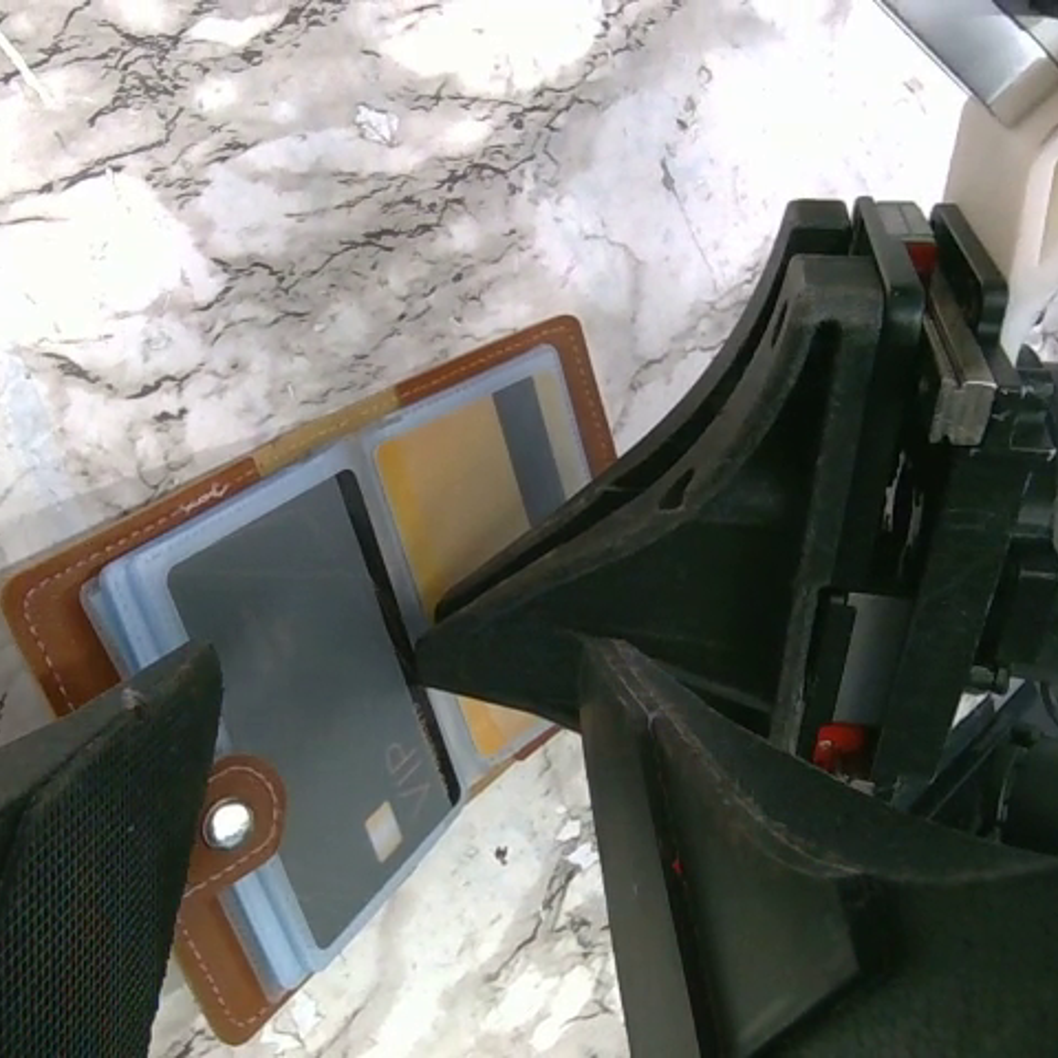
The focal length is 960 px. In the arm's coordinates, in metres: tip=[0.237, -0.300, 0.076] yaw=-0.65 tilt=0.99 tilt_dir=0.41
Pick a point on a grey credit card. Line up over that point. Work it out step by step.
Grey credit card: at (283, 589)
Going straight down, the gripper lands at: (253, 624)
Gap right in the image ≈ 0.007 m
Gap up in the image ≈ 0.006 m
Image right, in the arm's axes = (cos(yaw), sin(yaw)) = (cos(-0.65), sin(-0.65)) = (0.796, -0.605)
Image up, in the arm's axes = (-sin(yaw), cos(yaw)) = (0.605, 0.796)
Move = gap right × image right + gap up × image up = 0.007 × (0.796, -0.605) + 0.006 × (0.605, 0.796) = (0.009, 0.001) m
Target = tip + move = (0.237, -0.300) + (0.009, 0.001) = (0.246, -0.299) m
Length of the move = √(0.009² + 0.001²) = 0.009 m
Lined up to begin with (within 0.02 m)? 0.009 < 0.02, so yes
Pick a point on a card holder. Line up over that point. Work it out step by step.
Card holder: at (419, 419)
Going straight down, the gripper lands at: (253, 624)
Gap right in the image ≈ 0.045 m
Gap up in the image ≈ 0.043 m
Image right, in the arm's axes = (cos(yaw), sin(yaw)) = (cos(-0.65), sin(-0.65)) = (0.796, -0.605)
Image up, in the arm's axes = (-sin(yaw), cos(yaw)) = (0.605, 0.796)
Move = gap right × image right + gap up × image up = 0.045 × (0.796, -0.605) + 0.043 × (0.605, 0.796) = (0.062, 0.007) m
Target = tip + move = (0.237, -0.300) + (0.062, 0.007) = (0.299, -0.293) m
Length of the move = √(0.062² + 0.007²) = 0.062 m
Lined up to begin with (within 0.02 m)? 0.062 ≥ 0.02, so no
